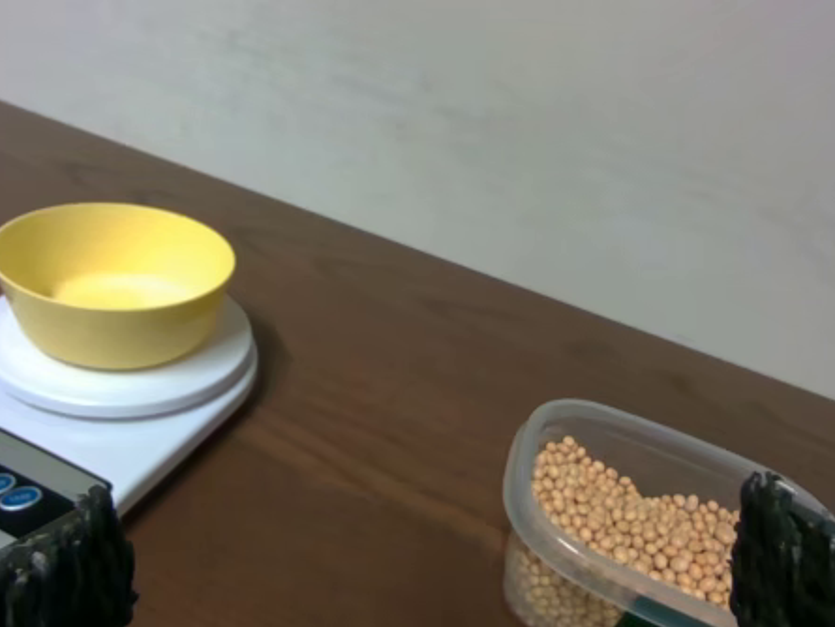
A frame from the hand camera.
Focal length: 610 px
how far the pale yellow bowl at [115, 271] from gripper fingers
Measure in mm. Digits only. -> 326
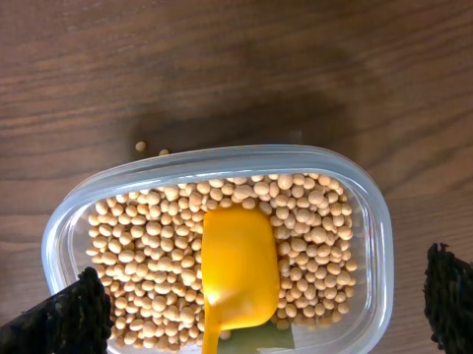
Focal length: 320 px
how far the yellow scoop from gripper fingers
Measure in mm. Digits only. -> 62
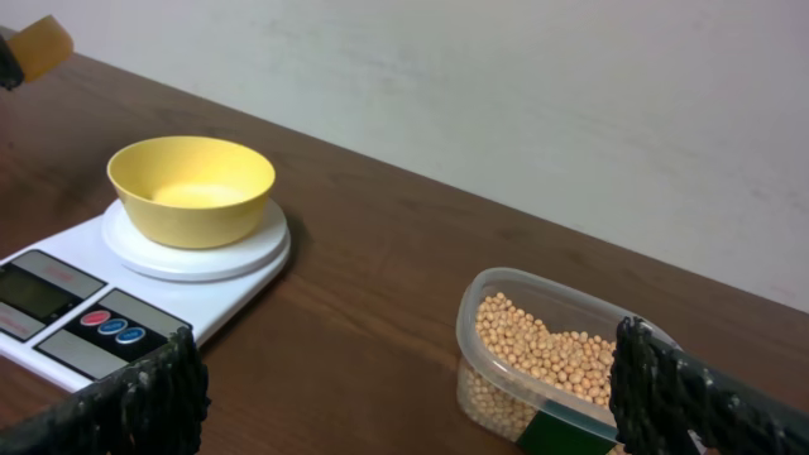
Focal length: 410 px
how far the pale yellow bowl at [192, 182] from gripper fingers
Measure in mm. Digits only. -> 325
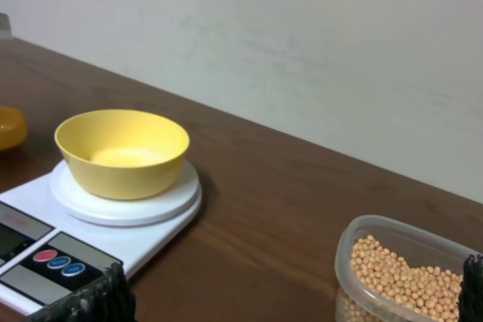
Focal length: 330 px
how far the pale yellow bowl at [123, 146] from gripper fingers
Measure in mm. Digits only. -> 325
